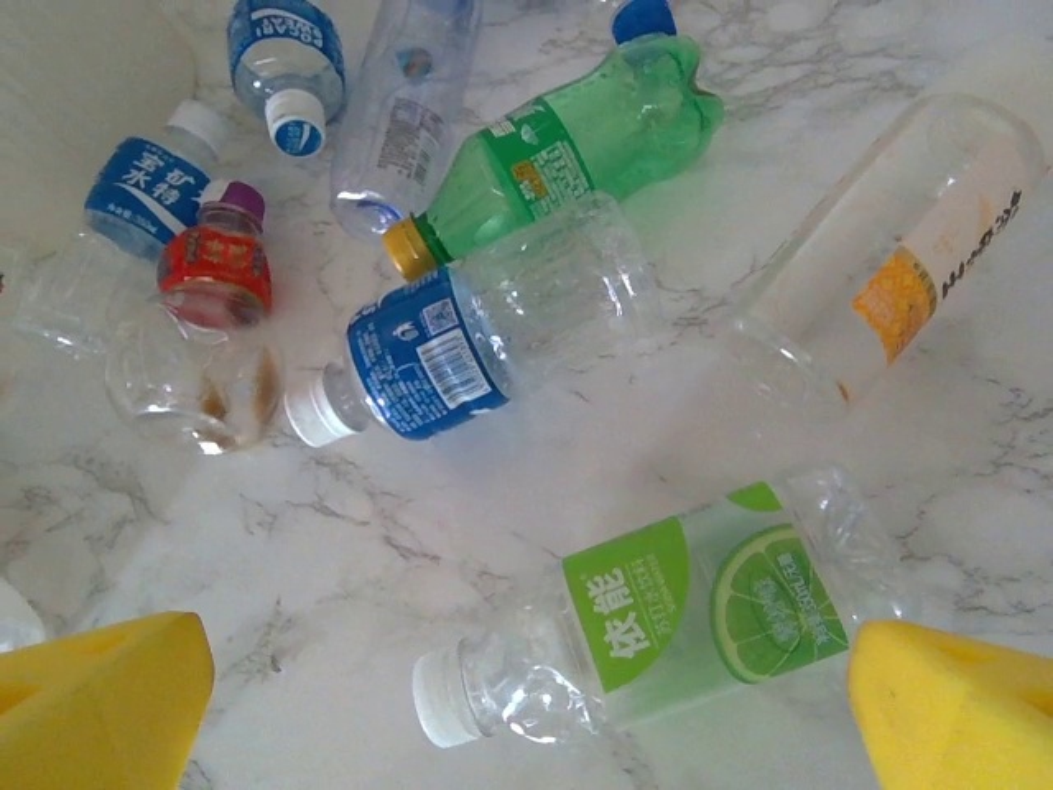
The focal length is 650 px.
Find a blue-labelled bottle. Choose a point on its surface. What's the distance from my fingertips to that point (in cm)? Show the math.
Where the fingertips would meet: pixel (530, 650), depth: about 9.3 cm
Blue-labelled bottle: pixel (283, 41), depth: about 34.9 cm
Ahead = object depth - fingertip depth = 34.9 - 9.3 = 25.6 cm
Right of the fingertips: about -13.2 cm
Down from the fingertips: about -23.1 cm
Straight-line distance = sqrt(ahead^2 + right^2 + down^2) = sqrt(25.6^2 + (-13.2)^2 + (-23.1)^2) = 36.9 cm
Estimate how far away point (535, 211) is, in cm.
27.6
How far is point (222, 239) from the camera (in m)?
0.32
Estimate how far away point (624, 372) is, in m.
0.29
